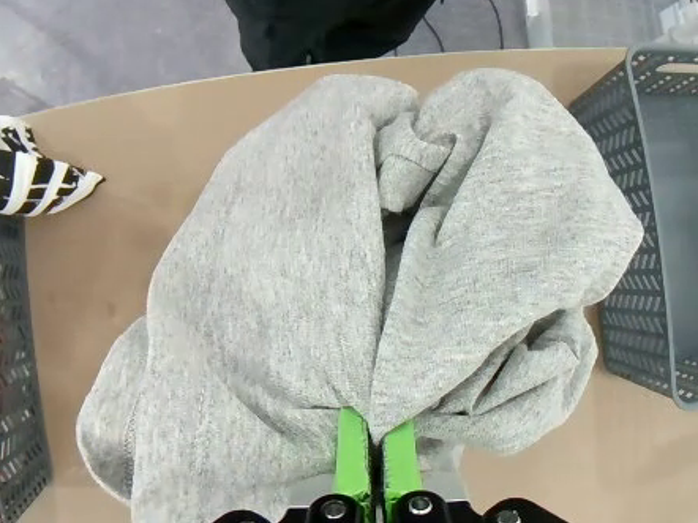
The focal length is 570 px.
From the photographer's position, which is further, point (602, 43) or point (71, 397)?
point (602, 43)

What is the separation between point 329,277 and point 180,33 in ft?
4.604

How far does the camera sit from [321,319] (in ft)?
0.476

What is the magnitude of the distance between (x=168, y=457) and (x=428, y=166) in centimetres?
11.1

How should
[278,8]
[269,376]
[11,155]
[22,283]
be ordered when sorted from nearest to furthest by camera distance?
[269,376], [11,155], [22,283], [278,8]

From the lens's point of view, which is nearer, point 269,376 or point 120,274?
point 269,376

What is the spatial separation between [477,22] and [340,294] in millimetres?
1489

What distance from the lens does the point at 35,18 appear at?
4.276 ft

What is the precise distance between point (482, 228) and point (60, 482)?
48.9 cm

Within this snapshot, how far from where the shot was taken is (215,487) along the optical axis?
0.143 meters

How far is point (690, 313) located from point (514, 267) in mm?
503

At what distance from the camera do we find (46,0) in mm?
1307

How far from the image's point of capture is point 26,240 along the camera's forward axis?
0.464 meters

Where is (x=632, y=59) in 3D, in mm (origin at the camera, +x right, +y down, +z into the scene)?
(230, -166, 406)

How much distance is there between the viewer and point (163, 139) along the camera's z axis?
0.480 m

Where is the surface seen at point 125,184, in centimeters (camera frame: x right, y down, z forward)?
(-19.8, -6.8, 47.6)

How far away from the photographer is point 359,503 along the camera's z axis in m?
0.109

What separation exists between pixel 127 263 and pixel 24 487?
0.215 m

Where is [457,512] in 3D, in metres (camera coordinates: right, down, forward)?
(0.021, 0.050, 0.105)

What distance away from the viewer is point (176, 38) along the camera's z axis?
53.04 inches

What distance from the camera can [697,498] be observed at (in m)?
0.529

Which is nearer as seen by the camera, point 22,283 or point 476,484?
point 22,283

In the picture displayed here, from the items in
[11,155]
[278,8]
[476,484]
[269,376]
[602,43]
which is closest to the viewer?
[269,376]
